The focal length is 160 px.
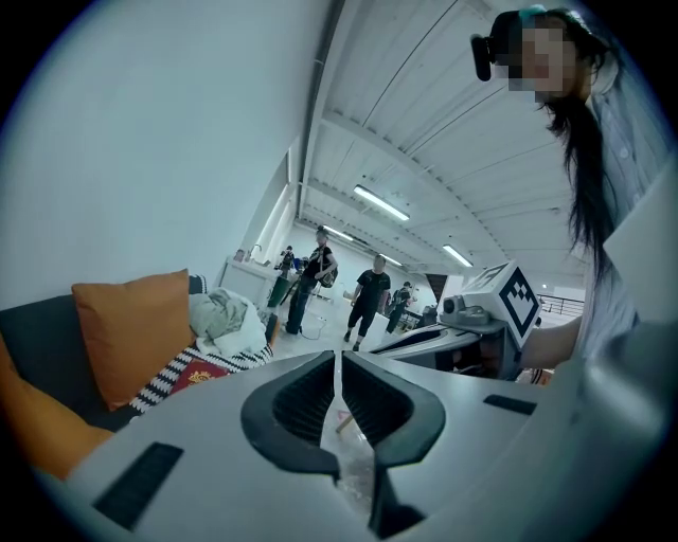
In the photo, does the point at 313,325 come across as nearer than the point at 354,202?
Yes

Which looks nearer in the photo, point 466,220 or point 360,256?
point 466,220

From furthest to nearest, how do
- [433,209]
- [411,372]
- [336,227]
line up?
[336,227] → [433,209] → [411,372]

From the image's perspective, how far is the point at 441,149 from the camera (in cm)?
150.2

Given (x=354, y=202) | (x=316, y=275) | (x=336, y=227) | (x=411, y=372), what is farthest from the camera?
(x=336, y=227)

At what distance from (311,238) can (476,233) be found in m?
3.98

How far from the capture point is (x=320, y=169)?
9.557 feet

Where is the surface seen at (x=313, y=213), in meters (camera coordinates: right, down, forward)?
(-0.732, -1.598, 4.181)

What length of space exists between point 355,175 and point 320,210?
168.5cm

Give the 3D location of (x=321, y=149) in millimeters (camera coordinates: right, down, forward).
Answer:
(-313, -2085, 2331)

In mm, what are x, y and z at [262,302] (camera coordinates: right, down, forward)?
(-789, 311, 1518)

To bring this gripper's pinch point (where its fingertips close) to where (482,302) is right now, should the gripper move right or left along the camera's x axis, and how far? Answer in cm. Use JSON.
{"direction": "right", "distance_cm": 14.7}

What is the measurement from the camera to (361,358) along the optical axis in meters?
0.09

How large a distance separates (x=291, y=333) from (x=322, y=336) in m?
0.63

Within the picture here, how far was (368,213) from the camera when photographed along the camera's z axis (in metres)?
3.74

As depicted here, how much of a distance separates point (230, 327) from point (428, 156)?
2.73 meters

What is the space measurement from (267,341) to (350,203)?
11.168 ft

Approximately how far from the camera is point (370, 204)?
3566 mm

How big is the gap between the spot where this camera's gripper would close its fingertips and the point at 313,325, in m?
3.21

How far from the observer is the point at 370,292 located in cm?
261.5

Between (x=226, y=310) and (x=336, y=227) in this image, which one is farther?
(x=336, y=227)

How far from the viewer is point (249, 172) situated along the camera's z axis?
43.21 inches

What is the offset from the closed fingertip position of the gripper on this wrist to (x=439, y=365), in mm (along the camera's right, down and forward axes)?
(85, 35, 13)

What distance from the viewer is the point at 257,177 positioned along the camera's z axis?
1.30m

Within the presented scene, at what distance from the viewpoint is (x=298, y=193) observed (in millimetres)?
3767

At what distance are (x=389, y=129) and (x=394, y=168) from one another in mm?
705

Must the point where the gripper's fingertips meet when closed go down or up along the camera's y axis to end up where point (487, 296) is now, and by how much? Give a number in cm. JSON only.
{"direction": "up", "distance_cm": 2.7}
